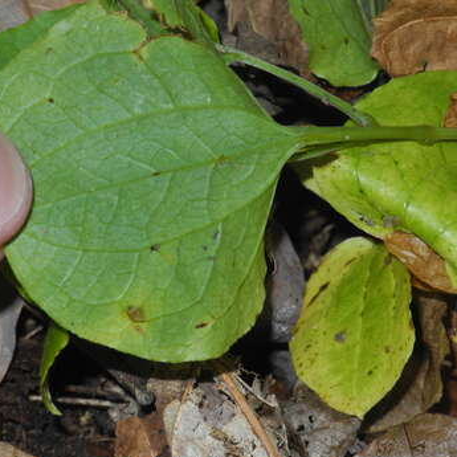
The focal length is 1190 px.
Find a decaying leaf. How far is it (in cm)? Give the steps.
Location: (416, 371)
Edges: (386, 429), (444, 301)
Apparent size = sqrt((444 - 386)^2 + (429 - 301)^2) = 141 px
Real size ≈ 2.5 cm
Depth = focal length * real size / apparent size = 1190 * 2.5 / 141 = 21.1 cm
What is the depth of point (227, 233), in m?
0.181
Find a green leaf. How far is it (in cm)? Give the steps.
Location: (354, 326)
Edges: (342, 411), (366, 239)
Apparent size = sqrt((366 - 342)^2 + (411 - 239)^2) = 174 px
Real size ≈ 3.0 cm
Depth = focal length * real size / apparent size = 1190 * 3.0 / 174 = 20.5 cm
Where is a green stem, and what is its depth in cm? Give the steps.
Location: (296, 81)
Edges: (216, 45), (375, 122)
Apparent size = sqrt((375 - 216)^2 + (122 - 45)^2) = 177 px
Real size ≈ 2.9 cm
Depth = focal length * real size / apparent size = 1190 * 2.9 / 177 = 19.5 cm
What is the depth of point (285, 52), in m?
0.219
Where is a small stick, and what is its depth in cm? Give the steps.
Location: (80, 402)
Edges: (28, 398), (118, 404)
Apparent size = sqrt((118 - 28)^2 + (404 - 398)^2) = 90 px
Real size ≈ 1.6 cm
Depth = focal length * real size / apparent size = 1190 * 1.6 / 90 = 21.2 cm
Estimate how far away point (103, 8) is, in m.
0.178
